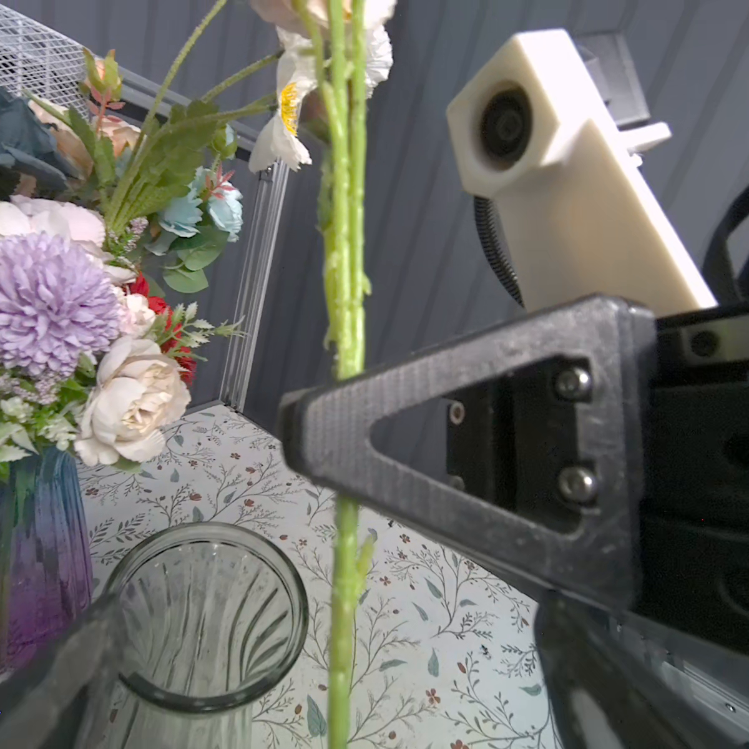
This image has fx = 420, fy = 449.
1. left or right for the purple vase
left
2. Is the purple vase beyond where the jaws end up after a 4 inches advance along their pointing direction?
yes
